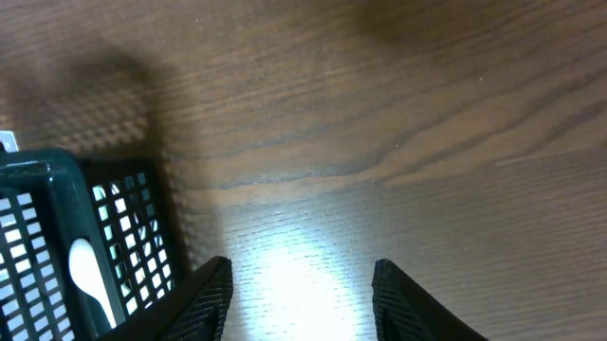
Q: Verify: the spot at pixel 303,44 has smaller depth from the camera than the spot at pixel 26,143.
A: Yes.
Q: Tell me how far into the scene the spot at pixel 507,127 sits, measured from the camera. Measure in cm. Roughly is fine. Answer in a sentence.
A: Relative to the camera, the spot at pixel 507,127 sits at a depth of 21cm.
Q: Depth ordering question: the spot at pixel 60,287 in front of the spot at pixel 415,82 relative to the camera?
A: No.
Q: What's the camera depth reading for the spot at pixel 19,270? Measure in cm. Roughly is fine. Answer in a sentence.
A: The spot at pixel 19,270 has a depth from the camera of 23cm.
